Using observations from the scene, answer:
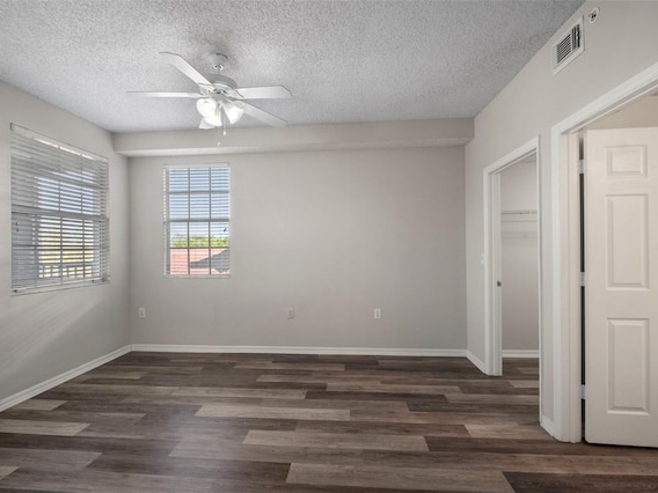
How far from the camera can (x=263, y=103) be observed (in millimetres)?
3601

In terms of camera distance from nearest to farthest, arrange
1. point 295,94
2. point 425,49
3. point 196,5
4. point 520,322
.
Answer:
point 196,5, point 425,49, point 295,94, point 520,322

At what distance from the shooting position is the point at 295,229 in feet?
15.1

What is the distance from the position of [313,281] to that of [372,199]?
128 cm

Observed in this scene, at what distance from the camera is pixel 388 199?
4.52m

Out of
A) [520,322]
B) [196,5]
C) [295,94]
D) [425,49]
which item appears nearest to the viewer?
[196,5]

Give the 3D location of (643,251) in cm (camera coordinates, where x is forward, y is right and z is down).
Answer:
(230, 199, 3)

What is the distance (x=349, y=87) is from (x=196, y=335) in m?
3.53

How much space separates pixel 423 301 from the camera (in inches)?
178

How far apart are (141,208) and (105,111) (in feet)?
4.45

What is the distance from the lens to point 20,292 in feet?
10.4

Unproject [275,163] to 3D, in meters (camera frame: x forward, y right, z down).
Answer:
(4.62, -0.69, -1.06)

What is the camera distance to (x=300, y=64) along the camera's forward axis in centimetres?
284

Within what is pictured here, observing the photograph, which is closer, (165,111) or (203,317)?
(165,111)

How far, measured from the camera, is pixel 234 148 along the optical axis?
4437mm

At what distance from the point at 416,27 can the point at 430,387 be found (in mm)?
3004

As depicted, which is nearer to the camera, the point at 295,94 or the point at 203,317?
the point at 295,94

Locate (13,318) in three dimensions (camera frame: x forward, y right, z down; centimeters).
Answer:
(311, -272, 62)

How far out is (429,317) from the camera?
4508 millimetres

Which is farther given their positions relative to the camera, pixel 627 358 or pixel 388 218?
pixel 388 218

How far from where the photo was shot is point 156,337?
187 inches

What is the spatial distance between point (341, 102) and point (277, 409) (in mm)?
2911

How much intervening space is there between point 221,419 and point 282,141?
3.04 meters
